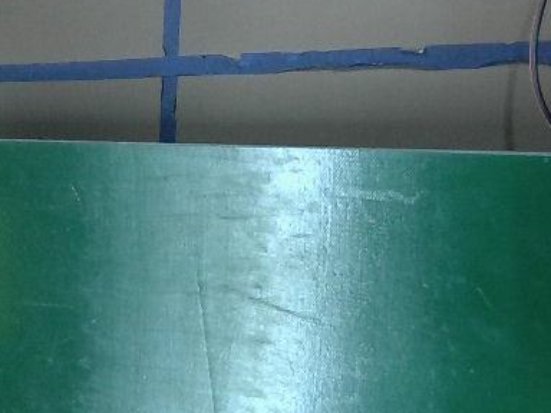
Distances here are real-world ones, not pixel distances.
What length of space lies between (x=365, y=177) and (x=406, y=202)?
0.016m

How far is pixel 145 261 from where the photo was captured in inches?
10.23

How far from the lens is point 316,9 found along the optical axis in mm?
296

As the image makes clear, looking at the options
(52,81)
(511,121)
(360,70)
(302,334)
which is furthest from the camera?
(52,81)

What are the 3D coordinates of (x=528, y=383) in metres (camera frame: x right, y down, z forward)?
(0.074, 0.052, 0.192)

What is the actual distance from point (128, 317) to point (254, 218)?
7.0 cm

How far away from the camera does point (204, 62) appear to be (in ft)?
1.070

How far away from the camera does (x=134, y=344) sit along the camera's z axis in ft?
0.861

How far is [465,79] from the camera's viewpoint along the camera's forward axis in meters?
0.265

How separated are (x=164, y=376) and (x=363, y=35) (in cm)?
16.3

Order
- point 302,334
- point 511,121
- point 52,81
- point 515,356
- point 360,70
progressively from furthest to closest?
1. point 52,81
2. point 360,70
3. point 511,121
4. point 302,334
5. point 515,356

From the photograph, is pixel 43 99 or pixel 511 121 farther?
pixel 43 99

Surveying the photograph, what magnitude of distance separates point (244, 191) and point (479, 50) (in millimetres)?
111

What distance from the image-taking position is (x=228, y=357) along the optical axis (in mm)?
241

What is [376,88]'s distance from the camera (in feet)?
0.930

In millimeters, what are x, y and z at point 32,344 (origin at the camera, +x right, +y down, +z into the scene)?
(-104, 60, 290)

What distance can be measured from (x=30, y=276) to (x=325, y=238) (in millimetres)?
141

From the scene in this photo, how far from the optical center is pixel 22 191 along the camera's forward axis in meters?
0.293

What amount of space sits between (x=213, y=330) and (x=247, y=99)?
0.120 meters

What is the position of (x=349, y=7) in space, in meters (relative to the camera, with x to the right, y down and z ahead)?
(0.032, -0.086, 0.288)

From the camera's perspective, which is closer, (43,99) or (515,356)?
(515,356)

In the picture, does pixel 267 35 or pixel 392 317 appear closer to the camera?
pixel 392 317

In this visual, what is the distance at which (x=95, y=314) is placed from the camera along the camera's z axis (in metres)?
0.272
